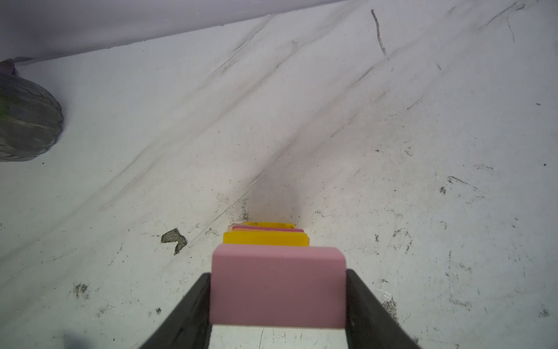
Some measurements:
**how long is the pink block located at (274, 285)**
It comes to about 0.059 m.

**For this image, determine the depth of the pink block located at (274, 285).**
Roughly 0.085 m.

